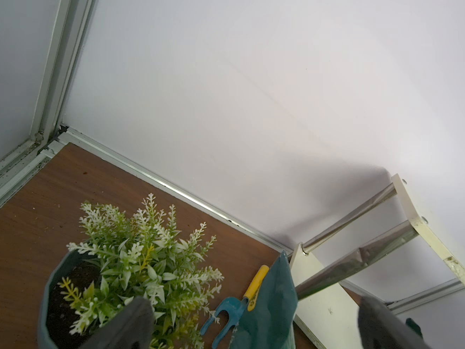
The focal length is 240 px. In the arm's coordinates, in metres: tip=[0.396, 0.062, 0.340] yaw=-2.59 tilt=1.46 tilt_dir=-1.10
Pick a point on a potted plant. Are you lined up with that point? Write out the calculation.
Potted plant: pixel (133, 267)
Where the gripper would land if lowered vertically: below the image
Offset right in the image ≈ -0.026 m
Offset up in the image ≈ 0.071 m
Image right, in the arm's axes = (cos(yaw), sin(yaw)) = (cos(-2.59), sin(-2.59)) = (-0.852, -0.524)
Image up, in the arm's axes = (-sin(yaw), cos(yaw)) = (0.524, -0.852)
Move = offset right × image right + offset up × image up = -0.026 × (-0.852, -0.524) + 0.071 × (0.524, -0.852) = (0.059, -0.047) m
Goal = tip + move = (0.396, 0.062) + (0.059, -0.047) = (0.455, 0.015) m
Length of the move = √(0.059² + (-0.047)²) = 0.075 m
Lined up (within 0.02 m)? 0.075 ≥ 0.02, so no
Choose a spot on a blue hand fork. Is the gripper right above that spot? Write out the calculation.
Blue hand fork: pixel (231, 307)
Where the gripper would land if lowered vertically: below the image
Offset right in the image ≈ 0.186 m
Offset up in the image ≈ 0.164 m
Image right, in the arm's axes = (cos(yaw), sin(yaw)) = (cos(-2.59), sin(-2.59)) = (-0.852, -0.524)
Image up, in the arm's axes = (-sin(yaw), cos(yaw)) = (0.524, -0.852)
Move = offset right × image right + offset up × image up = 0.186 × (-0.852, -0.524) + 0.164 × (0.524, -0.852) = (-0.073, -0.237) m
Goal = tip + move = (0.396, 0.062) + (-0.073, -0.237) = (0.323, -0.175) m
Length of the move = √((-0.073)² + (-0.237)²) = 0.248 m
Lined up (within 0.02 m)? 0.248 ≥ 0.02, so no
